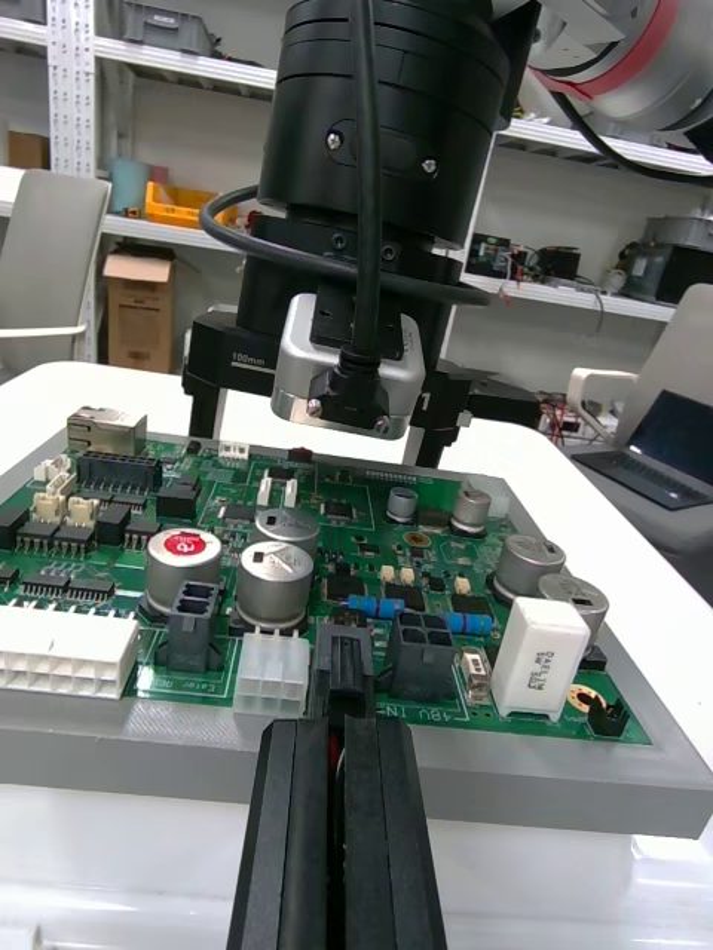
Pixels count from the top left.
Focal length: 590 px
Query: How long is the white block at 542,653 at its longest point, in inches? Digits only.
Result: 1
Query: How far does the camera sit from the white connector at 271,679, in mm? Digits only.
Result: 117
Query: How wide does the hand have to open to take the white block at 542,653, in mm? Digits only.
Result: 17
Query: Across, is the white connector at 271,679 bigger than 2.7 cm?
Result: no
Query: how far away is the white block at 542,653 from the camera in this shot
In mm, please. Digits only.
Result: 124
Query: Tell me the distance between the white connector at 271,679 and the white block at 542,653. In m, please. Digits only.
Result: 0.06
